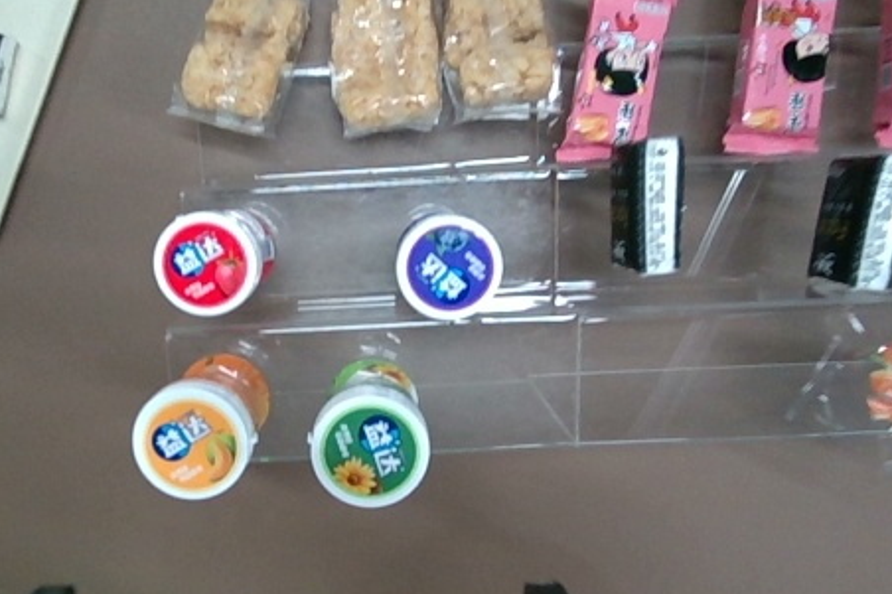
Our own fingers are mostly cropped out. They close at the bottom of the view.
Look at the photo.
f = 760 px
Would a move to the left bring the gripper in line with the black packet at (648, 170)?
no
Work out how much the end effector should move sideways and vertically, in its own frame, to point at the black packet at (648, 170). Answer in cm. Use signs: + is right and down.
(16.6, -10.6)
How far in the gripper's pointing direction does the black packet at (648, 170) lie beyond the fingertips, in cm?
27.1
